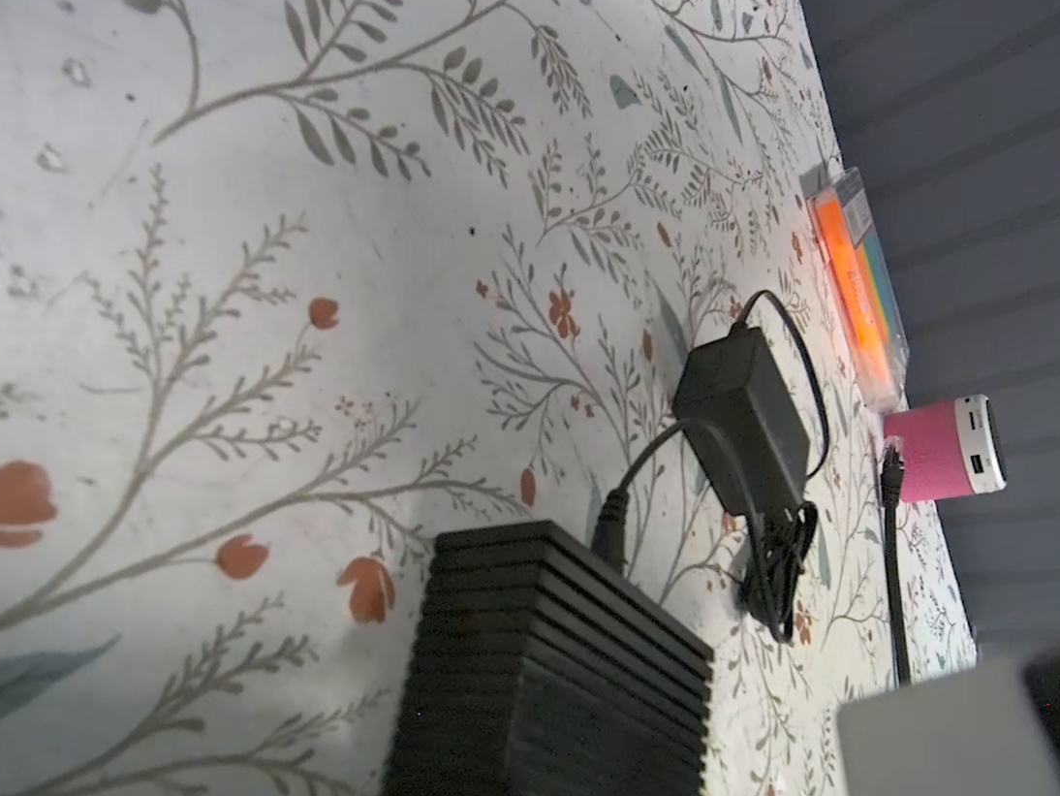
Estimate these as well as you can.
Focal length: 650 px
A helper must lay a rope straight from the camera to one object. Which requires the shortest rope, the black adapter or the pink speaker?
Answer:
the black adapter
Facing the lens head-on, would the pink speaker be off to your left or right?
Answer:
left
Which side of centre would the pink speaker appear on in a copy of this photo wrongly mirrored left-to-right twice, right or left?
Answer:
right
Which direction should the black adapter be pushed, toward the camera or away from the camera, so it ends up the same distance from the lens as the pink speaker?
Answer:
away from the camera
